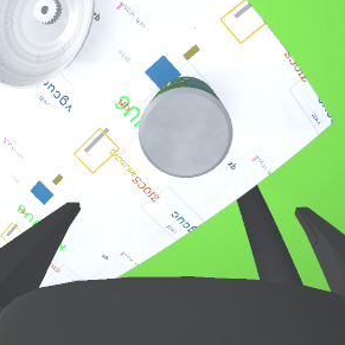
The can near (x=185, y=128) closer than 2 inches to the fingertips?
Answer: nope
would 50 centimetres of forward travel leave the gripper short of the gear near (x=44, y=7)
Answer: nope
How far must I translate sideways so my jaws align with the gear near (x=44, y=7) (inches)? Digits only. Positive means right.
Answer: -6.6
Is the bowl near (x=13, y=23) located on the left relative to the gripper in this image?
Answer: yep
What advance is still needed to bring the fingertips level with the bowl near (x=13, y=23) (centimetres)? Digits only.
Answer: 19.5
